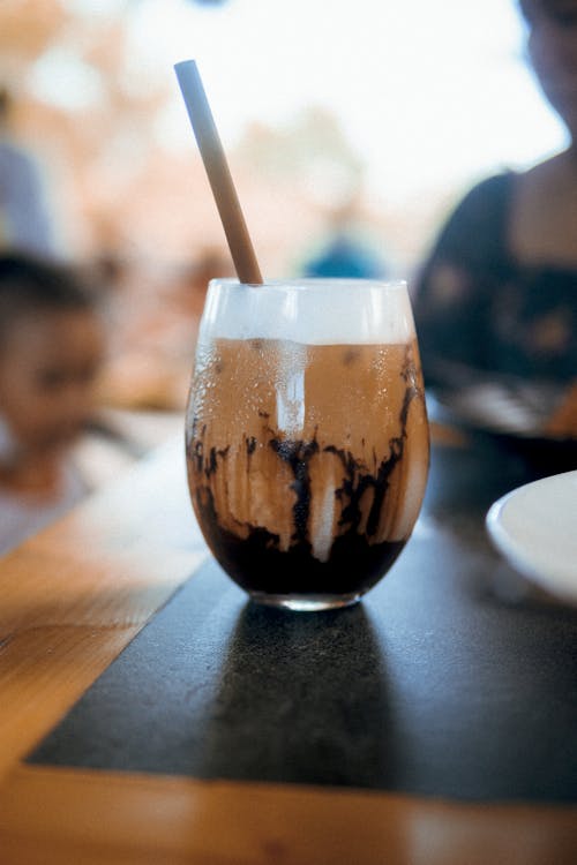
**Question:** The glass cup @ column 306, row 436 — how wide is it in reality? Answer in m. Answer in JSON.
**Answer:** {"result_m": 0.088}

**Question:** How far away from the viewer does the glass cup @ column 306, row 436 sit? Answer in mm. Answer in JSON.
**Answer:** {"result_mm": 468}

